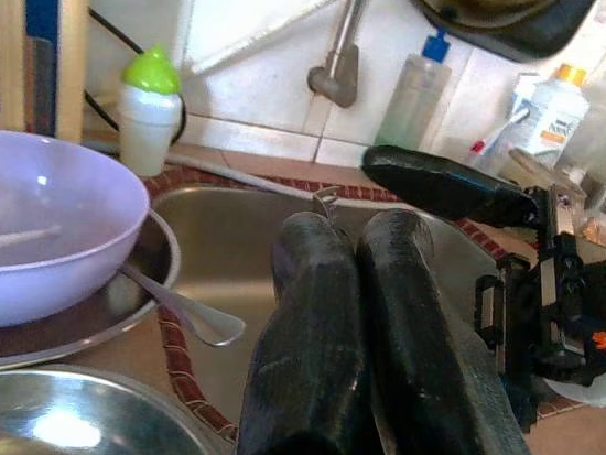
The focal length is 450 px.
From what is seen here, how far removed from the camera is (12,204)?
0.261 metres

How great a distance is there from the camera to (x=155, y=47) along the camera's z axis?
37.8 cm

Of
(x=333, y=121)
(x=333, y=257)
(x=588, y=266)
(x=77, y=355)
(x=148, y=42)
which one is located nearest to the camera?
(x=333, y=257)

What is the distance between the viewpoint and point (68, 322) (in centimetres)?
22.4

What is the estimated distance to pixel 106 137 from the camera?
0.440 m

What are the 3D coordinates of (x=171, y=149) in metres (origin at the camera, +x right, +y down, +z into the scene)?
(-0.142, -0.084, 0.485)

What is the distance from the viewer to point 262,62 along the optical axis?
1.651 ft

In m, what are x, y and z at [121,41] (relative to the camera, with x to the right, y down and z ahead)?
(-0.175, -0.180, 0.434)

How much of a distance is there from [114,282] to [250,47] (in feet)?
1.091

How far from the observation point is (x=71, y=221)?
0.265 meters

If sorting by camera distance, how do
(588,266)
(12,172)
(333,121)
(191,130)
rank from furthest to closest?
1. (333,121)
2. (191,130)
3. (12,172)
4. (588,266)

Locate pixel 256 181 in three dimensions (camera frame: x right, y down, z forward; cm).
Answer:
(-5.0, -5.0, 48.4)

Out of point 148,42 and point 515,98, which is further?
point 515,98

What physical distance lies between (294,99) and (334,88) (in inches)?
2.61

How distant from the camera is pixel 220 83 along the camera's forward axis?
1.632ft

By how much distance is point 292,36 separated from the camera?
1.646 ft

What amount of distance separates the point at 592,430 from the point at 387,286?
32.2cm

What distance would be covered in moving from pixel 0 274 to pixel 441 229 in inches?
20.30

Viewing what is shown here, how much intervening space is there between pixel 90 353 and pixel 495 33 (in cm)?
58.7

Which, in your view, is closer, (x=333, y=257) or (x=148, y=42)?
(x=333, y=257)

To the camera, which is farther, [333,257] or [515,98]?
[515,98]

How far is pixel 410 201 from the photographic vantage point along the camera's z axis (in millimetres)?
198

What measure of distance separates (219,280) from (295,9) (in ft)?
1.028
